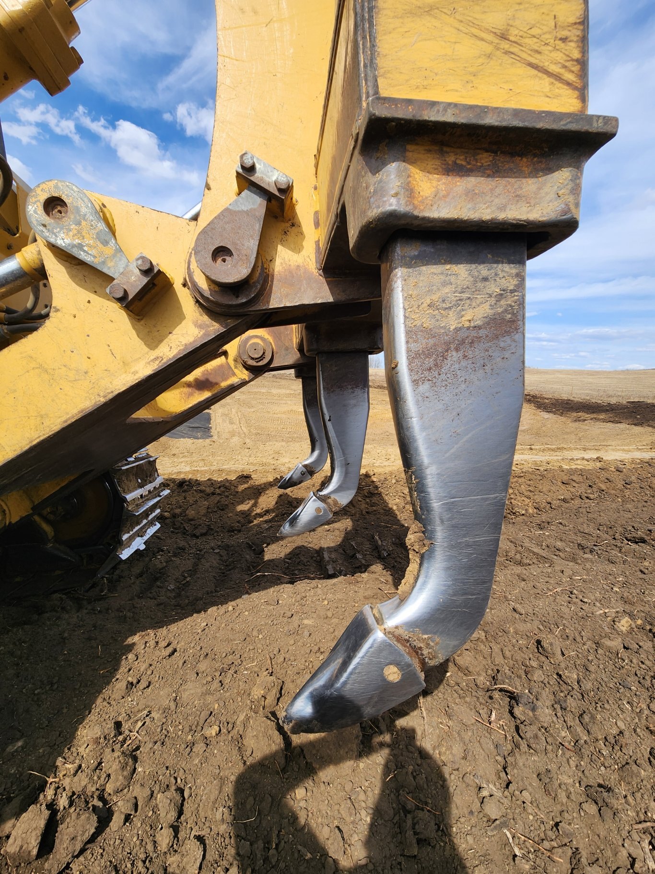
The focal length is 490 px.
> What depth would a depth sensor at the camera report for the metal bracket at (x=239, y=236)? Answer in a sentence.
The metal bracket at (x=239, y=236) has a depth from the camera of 127.7 centimetres.
> Say which is nearer to the lens: the spot at (x=415, y=377) or the spot at (x=81, y=292). Answer in a sentence.
Between the spot at (x=415, y=377) and the spot at (x=81, y=292), the lens is nearest to the spot at (x=415, y=377).
> How far off is the spot at (x=402, y=275) from whoever took this picture? Answer in a sentence.
Along the camera's viewing axis, the spot at (x=402, y=275) is 100.6 centimetres out.
> What's the depth of the spot at (x=557, y=124) in this frame? Answer in a sentence.
The spot at (x=557, y=124) is at a depth of 93.5 centimetres.
> what's the real distance the metal bracket at (x=239, y=236) to the spot at (x=415, y=377)
Answer in a sentence.
The distance from the metal bracket at (x=239, y=236) to the spot at (x=415, y=377) is 63.7 centimetres.
